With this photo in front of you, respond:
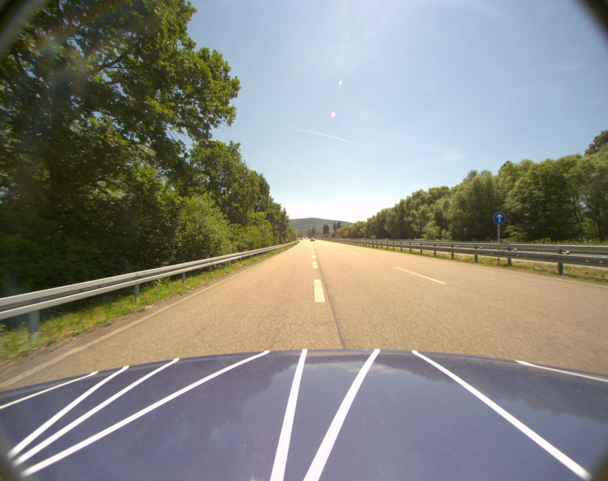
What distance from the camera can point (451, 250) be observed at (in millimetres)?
13517

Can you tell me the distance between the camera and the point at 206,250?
11815 millimetres

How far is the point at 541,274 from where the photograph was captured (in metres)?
8.00

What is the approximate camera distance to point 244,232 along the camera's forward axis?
19.6m

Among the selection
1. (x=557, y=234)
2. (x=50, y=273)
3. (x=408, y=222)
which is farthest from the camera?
(x=408, y=222)

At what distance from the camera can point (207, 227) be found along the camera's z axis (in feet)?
35.2

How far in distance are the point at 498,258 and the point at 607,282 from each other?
343cm

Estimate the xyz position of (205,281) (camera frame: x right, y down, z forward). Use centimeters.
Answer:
(-396, 154, 848)

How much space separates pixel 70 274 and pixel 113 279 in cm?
136

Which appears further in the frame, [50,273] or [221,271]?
[221,271]

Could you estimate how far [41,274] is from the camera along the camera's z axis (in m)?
5.01

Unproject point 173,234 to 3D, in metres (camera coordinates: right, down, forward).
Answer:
(-5.58, -0.33, 9.05)

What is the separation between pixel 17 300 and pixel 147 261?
4.77m

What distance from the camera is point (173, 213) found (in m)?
9.52

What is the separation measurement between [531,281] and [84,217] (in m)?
14.6

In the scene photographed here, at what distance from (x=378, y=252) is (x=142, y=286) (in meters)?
19.4

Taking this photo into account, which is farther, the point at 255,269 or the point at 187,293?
the point at 255,269

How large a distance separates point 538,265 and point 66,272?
56.7 ft

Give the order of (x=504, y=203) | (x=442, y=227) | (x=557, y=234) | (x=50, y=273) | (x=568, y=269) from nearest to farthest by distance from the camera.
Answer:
(x=50, y=273), (x=568, y=269), (x=557, y=234), (x=504, y=203), (x=442, y=227)

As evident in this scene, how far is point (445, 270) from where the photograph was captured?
956 centimetres

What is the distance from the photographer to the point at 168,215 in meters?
9.57

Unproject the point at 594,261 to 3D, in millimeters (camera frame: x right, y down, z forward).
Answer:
(9043, 576, 6668)

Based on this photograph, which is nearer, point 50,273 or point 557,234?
point 50,273
